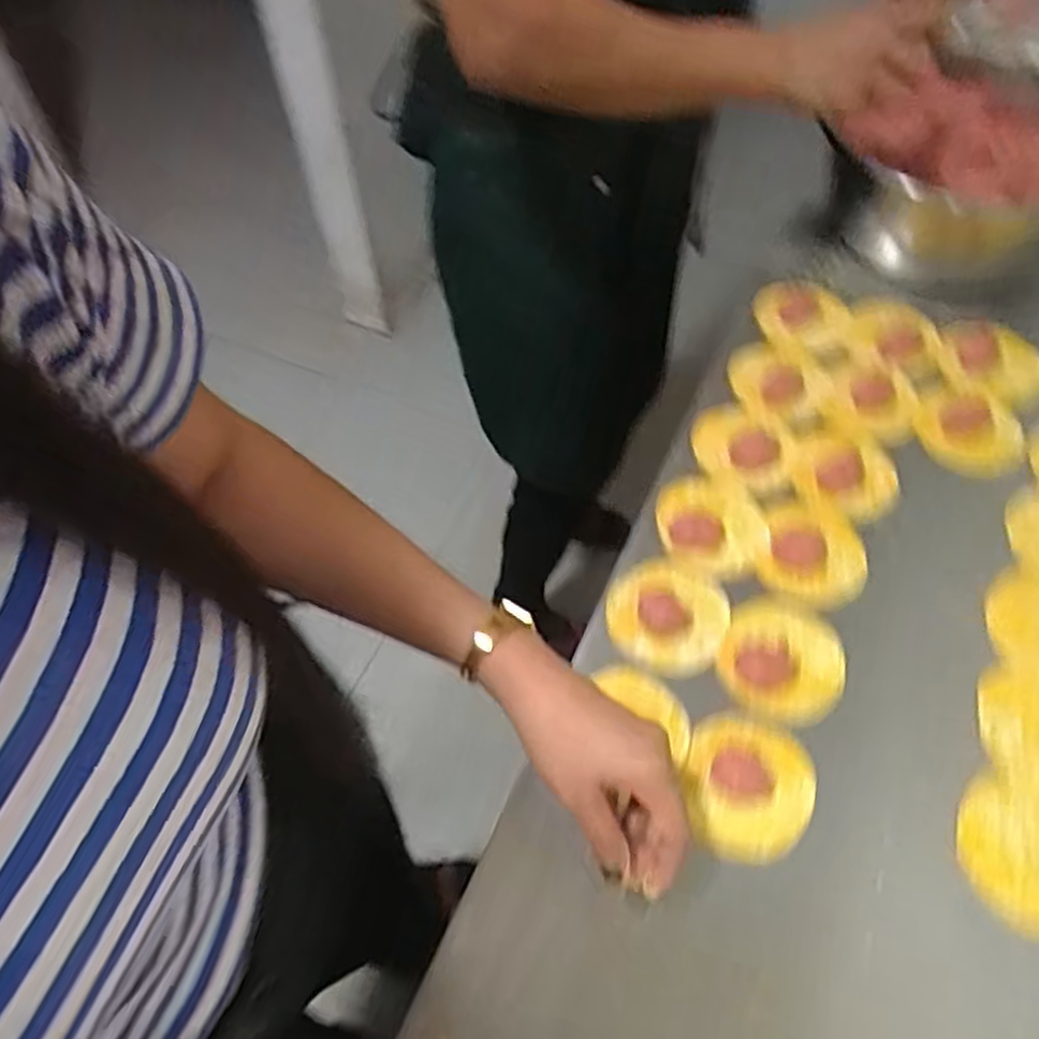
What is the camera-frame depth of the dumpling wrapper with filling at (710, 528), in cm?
59.7
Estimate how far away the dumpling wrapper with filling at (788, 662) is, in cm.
54.2
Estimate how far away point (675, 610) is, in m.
0.552
